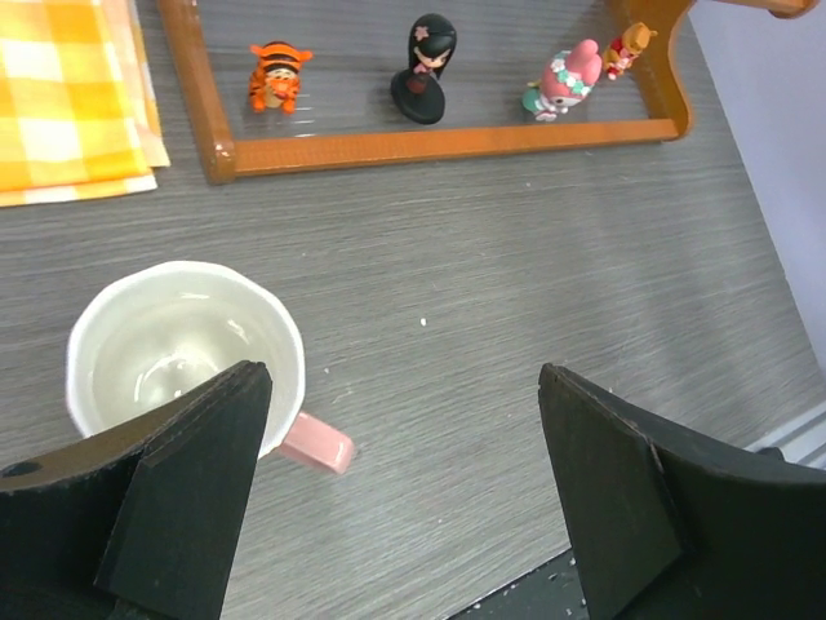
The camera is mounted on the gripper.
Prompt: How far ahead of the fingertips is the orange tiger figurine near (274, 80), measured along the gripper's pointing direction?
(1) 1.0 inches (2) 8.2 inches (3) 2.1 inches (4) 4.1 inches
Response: 2

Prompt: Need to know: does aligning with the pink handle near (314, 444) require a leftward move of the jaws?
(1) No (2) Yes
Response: 2

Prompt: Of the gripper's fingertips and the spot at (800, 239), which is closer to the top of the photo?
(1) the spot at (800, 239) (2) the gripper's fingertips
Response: 1

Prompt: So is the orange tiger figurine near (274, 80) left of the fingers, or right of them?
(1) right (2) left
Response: 2

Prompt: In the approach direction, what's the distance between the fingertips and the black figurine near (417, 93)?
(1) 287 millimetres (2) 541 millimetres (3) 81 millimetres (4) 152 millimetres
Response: 1

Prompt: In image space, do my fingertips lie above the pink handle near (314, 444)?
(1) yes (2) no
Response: 1

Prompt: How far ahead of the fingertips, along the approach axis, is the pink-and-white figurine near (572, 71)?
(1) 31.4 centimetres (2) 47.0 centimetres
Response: 1

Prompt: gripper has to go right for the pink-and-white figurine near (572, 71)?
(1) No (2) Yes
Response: 2

